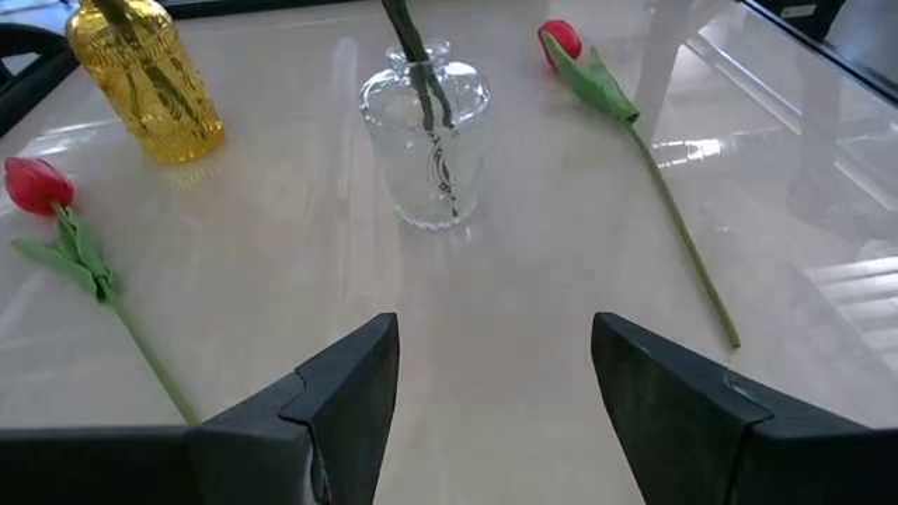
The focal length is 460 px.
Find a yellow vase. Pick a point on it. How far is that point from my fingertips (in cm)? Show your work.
Where the fingertips would meet: at (495, 336), depth ≈ 11.0 cm
Yellow vase: at (148, 84), depth ≈ 31.1 cm
Forward = object depth - fingertip depth = 31.1 - 11.0 = 20.1 cm
Right of the fingertips ≈ -22.1 cm
Down from the fingertips ≈ -13.8 cm
Distance = √(forward² + right² + down²) = √(20.1² + (-22.1)² + (-13.8)²) = 32.9 cm
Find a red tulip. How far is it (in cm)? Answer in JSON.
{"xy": [563, 41], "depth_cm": 39.1}
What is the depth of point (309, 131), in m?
0.372
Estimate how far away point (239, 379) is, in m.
0.223
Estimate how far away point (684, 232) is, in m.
0.272
